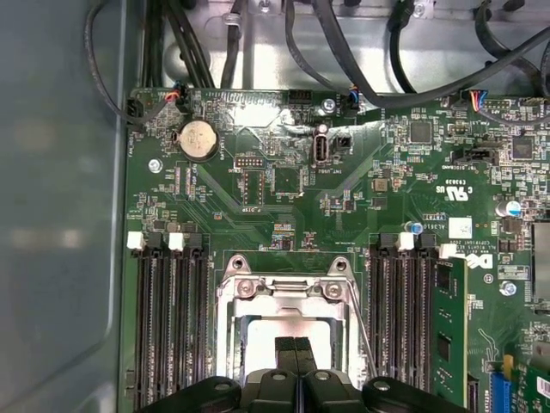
> Let me know the depth of the motherboard located at <345, 198>.
18.7 cm.
> Estimate depth: point <39, 245>.
12.2 cm.
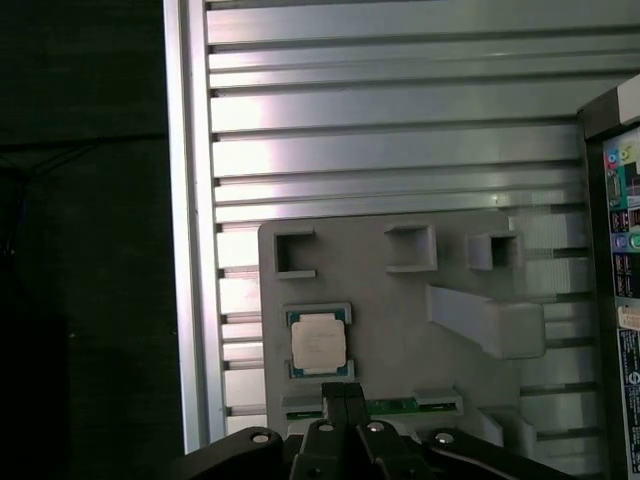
> Let me know the depth of the grey moulded plastic holder plate located at <400, 331>.
34.0 cm.
> Estimate depth: point <143, 31>.
120.9 cm.
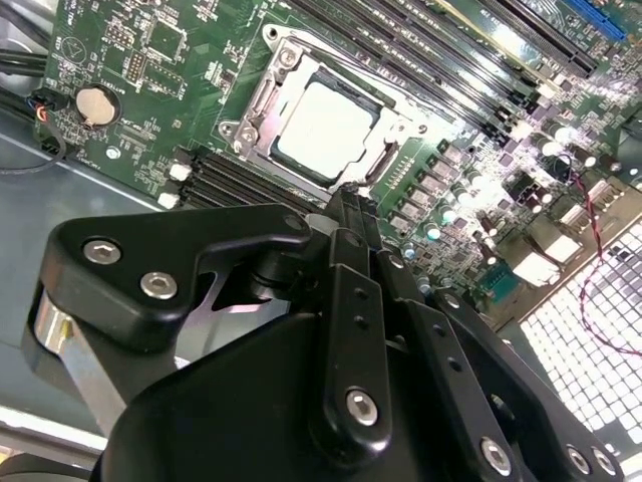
> Let me know the depth of the cpu located at <321, 125>.
21.3 cm.
> Estimate depth: point <482, 344>.
10.2 cm.
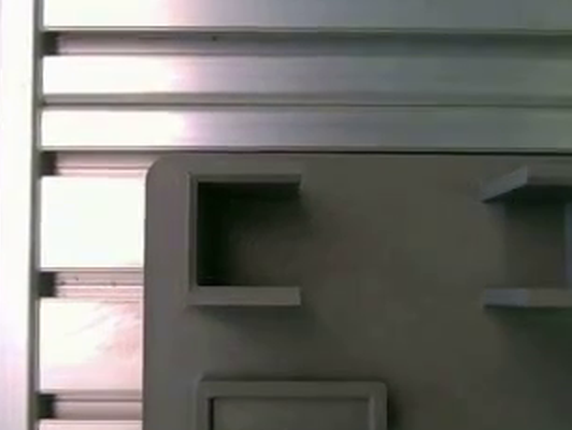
> Let me know the depth of point <94, 273>.
24.2 cm.
> Estimate depth: the grey fixture plate located at <462, 361>.
23.7 cm.
